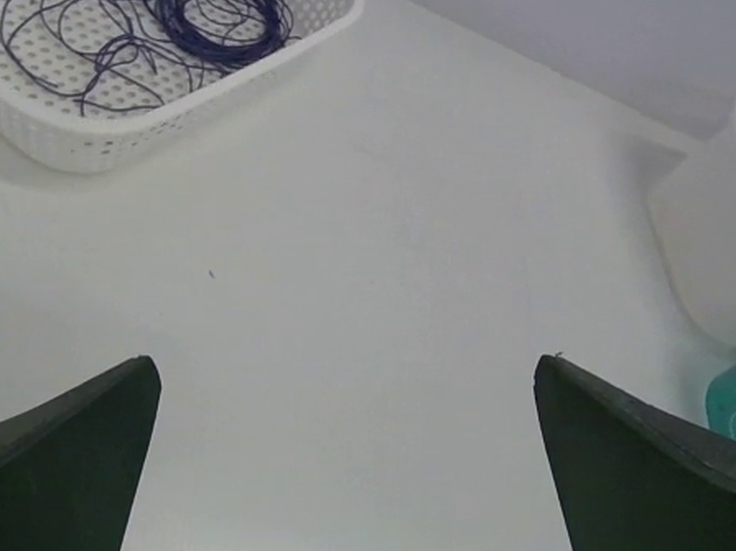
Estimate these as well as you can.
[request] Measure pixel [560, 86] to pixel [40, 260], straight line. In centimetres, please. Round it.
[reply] 66 cm.
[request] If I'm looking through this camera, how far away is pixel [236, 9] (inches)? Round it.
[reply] 24 in.
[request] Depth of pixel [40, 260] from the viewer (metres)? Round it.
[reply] 0.42 m.
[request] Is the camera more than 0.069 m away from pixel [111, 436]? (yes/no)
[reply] Yes.
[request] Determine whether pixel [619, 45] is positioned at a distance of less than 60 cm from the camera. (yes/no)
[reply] No.
